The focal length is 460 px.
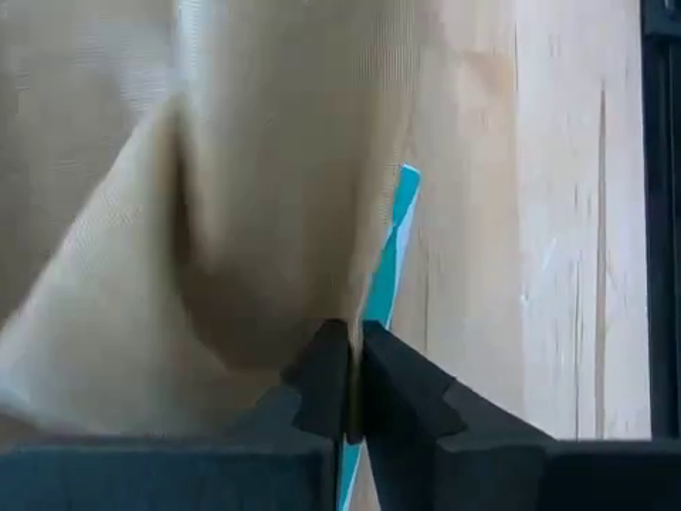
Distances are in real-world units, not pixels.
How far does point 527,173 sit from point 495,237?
2.3 centimetres

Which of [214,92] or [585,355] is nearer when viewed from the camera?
[214,92]

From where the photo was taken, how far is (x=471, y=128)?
0.138 meters

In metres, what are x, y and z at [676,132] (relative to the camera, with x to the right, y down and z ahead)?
(0.114, -0.042, 0.165)

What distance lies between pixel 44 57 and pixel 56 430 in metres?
0.081

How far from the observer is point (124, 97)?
10.1 cm

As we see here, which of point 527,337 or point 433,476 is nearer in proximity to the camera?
point 433,476

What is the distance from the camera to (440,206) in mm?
135

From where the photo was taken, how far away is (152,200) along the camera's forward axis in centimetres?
10.1

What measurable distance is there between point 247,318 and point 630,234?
13.5 centimetres

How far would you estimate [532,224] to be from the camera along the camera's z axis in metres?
0.148

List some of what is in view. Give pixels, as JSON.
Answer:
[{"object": "thin teal strip", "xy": [395, 233]}]

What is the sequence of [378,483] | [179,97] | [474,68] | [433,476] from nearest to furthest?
[433,476] → [378,483] → [179,97] → [474,68]

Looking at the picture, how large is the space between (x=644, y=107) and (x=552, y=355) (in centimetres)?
9.1

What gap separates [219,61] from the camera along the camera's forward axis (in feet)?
0.348

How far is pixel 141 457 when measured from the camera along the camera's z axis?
33 mm

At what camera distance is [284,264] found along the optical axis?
112mm

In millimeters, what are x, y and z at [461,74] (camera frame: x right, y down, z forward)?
(35, -53, 137)
